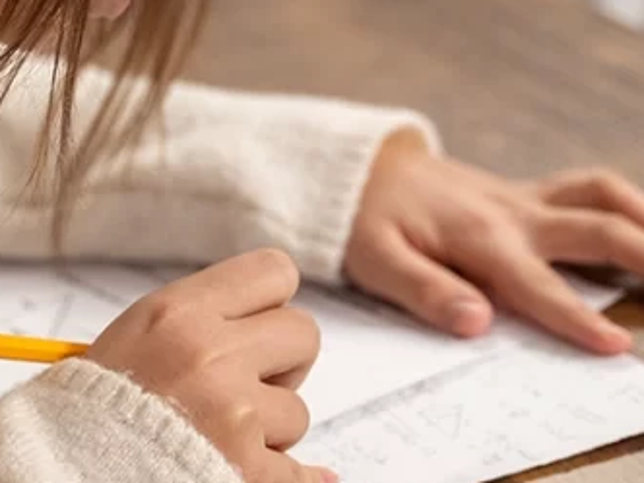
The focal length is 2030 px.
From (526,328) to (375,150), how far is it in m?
0.12

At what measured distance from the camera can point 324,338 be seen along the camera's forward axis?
88 cm

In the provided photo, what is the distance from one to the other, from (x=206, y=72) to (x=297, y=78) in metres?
0.05

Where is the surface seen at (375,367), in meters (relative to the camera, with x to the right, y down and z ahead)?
(0.02, 0.05, 0.86)

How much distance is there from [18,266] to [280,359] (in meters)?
0.23

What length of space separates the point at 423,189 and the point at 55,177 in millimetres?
172

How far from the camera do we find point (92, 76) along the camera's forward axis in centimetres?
102

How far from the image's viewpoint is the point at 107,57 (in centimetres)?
110

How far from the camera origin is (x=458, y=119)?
107 centimetres

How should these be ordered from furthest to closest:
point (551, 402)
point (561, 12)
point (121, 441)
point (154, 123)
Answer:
1. point (561, 12)
2. point (154, 123)
3. point (551, 402)
4. point (121, 441)

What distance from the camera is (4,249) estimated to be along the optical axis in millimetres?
951

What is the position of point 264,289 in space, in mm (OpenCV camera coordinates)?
(-22, 19, 781)

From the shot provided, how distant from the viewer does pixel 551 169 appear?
1.02m

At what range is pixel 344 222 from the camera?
92cm

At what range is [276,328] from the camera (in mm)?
767

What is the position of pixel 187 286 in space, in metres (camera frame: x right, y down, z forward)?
(-0.05, 0.02, 0.76)

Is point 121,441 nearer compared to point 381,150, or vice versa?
point 121,441

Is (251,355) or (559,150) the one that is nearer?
(251,355)

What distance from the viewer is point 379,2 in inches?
47.6

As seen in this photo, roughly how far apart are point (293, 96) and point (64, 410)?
42cm

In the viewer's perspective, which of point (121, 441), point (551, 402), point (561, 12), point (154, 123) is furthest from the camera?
point (561, 12)

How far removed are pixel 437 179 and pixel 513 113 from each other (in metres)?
0.14
